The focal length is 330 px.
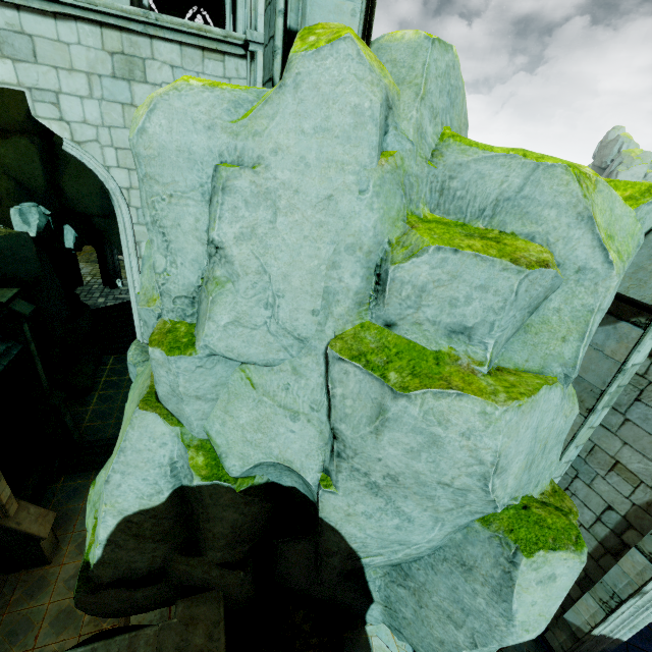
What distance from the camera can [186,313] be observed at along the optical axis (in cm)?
427

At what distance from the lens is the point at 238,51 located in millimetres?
6859

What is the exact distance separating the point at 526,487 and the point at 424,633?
269 centimetres

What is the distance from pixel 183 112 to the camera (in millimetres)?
3338

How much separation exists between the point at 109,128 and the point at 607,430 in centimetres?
1077

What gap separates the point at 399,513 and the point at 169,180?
460 cm

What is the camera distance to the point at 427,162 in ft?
12.5

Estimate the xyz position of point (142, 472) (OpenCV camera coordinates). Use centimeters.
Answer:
(-269, 214, 476)

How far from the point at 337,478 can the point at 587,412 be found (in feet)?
13.0

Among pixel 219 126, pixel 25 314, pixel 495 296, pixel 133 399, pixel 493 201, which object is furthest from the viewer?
pixel 25 314

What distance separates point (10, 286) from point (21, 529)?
10.9m

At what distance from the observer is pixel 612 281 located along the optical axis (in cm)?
350

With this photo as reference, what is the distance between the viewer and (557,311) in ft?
11.9

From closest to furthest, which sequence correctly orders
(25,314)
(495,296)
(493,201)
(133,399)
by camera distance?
1. (495,296)
2. (493,201)
3. (133,399)
4. (25,314)

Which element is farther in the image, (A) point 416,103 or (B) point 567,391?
(B) point 567,391

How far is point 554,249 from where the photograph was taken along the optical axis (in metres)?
3.52

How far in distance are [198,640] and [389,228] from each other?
643 cm

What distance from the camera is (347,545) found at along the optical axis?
4.30 m

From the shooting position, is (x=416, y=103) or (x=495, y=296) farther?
(x=416, y=103)

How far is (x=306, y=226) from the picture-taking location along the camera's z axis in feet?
11.6

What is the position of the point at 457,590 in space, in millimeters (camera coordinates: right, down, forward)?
(1644, 3294, 4062)

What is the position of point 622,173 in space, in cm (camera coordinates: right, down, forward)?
(4817, -2470, 5288)

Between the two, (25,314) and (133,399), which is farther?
(25,314)
